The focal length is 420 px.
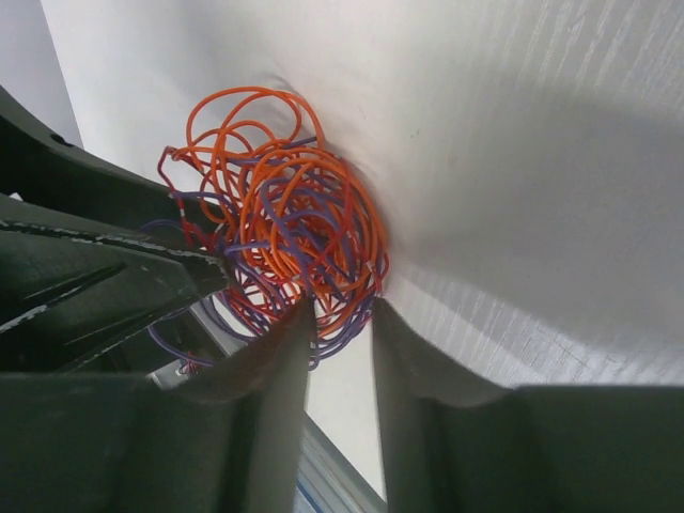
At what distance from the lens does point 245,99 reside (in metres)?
0.184

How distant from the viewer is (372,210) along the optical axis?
0.156 metres

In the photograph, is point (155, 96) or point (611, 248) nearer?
point (611, 248)

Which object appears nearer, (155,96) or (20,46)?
(155,96)

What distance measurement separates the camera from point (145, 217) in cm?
18.3

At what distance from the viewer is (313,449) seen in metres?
0.294

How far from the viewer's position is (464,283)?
0.469 ft

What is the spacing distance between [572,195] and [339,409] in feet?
0.605

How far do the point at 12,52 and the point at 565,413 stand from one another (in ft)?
2.111

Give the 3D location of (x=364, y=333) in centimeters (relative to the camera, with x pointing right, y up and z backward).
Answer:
(0.8, -3.7, -19.5)

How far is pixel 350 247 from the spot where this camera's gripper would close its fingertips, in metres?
0.021

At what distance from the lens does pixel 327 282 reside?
15.5 cm

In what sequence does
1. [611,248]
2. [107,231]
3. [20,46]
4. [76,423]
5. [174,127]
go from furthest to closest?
[20,46] → [174,127] → [107,231] → [611,248] → [76,423]

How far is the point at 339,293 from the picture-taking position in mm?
154

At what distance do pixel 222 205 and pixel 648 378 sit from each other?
0.520 feet

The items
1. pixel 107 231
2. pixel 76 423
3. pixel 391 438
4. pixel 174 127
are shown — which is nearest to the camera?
pixel 76 423

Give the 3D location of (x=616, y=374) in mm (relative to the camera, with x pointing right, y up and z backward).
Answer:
(75, -34, -116)

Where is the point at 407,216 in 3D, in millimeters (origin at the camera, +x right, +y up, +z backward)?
(21, 14, -150)

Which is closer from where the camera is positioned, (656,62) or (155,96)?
(656,62)

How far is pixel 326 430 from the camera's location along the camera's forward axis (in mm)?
269

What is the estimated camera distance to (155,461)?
0.111ft

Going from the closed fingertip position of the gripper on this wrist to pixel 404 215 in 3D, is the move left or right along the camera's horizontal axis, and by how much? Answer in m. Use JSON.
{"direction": "right", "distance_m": 0.022}

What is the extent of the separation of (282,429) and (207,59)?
198mm

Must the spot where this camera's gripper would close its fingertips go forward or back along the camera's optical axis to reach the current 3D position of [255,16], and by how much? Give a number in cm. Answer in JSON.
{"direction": "forward", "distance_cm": 2.2}

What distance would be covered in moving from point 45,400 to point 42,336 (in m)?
0.129

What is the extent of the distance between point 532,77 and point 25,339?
0.170m

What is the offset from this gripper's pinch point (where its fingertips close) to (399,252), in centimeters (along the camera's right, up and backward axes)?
(2.1, 1.9, -1.1)
